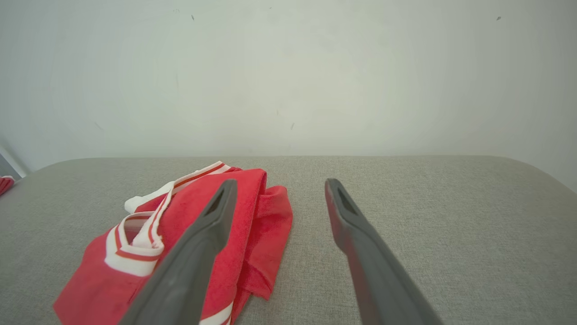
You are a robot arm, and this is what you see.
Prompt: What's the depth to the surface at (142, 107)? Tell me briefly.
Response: 0.56 meters or so.

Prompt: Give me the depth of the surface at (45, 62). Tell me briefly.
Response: That's 0.53 meters.

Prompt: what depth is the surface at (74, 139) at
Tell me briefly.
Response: It's roughly 0.66 meters from the lens.

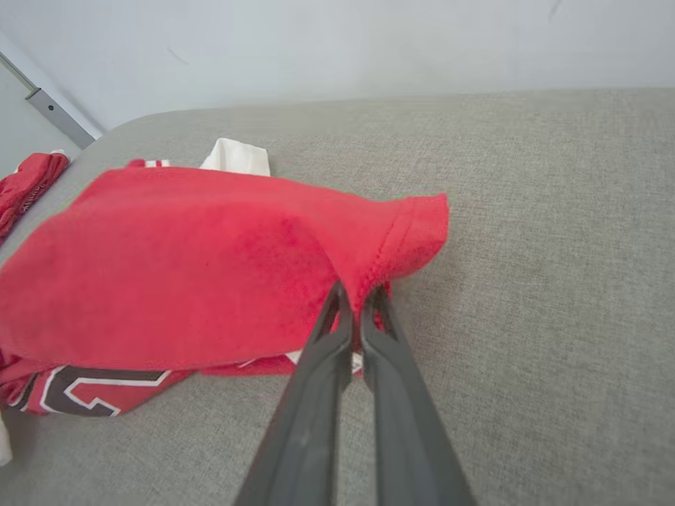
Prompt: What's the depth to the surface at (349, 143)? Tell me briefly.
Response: 0.26 meters or so.

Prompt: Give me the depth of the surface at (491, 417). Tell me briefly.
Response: That's 0.12 meters.

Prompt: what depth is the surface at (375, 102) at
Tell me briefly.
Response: It's roughly 0.30 meters from the lens.

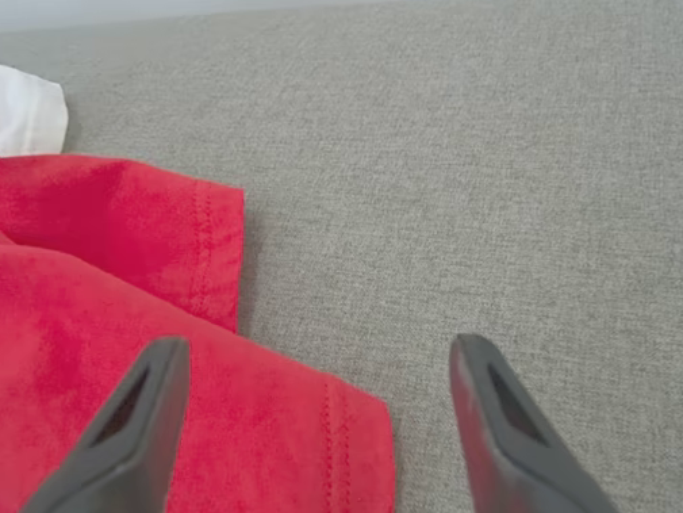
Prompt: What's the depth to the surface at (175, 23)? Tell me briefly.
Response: 0.41 meters or so.

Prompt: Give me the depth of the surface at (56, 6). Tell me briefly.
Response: That's 0.62 meters.

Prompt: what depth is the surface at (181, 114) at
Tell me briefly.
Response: It's roughly 0.32 meters from the lens.

